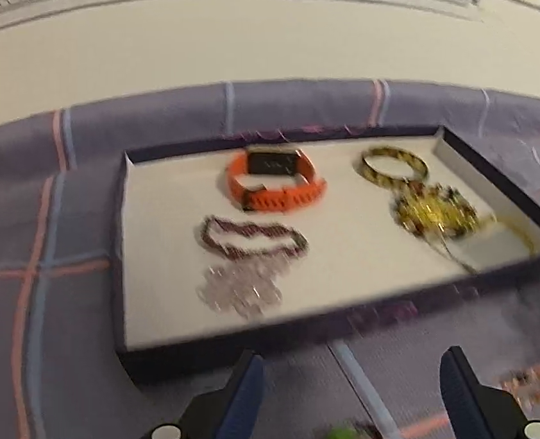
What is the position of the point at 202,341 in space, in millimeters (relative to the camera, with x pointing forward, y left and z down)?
(163, 30, 51)

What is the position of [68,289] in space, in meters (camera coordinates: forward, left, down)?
(0.217, 0.125, 0.038)

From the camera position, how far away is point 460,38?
415 mm

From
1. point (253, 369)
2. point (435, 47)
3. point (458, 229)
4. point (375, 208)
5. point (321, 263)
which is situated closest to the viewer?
point (253, 369)

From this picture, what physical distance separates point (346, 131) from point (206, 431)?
0.296 meters

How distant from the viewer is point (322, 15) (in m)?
0.368

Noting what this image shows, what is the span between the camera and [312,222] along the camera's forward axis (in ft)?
0.890

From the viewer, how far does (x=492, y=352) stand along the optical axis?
0.608ft

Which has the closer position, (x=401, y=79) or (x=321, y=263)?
(x=321, y=263)

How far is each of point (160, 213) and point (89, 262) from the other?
63mm

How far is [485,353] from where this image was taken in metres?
0.185

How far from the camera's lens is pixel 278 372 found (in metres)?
0.181

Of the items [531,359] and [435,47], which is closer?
[531,359]

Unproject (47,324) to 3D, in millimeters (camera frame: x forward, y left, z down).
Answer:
(195, 131, 55)

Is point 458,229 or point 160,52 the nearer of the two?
point 458,229

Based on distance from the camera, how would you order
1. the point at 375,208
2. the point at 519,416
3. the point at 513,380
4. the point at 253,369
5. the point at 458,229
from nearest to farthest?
the point at 519,416 < the point at 253,369 < the point at 513,380 < the point at 458,229 < the point at 375,208

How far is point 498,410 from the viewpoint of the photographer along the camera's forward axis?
2.81 inches

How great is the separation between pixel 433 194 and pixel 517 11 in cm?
34.7

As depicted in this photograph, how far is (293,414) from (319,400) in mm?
15

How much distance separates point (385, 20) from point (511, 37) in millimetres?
205

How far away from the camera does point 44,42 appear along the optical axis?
0.303 meters

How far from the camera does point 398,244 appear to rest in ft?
0.839

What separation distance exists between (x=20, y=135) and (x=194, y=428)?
358 millimetres
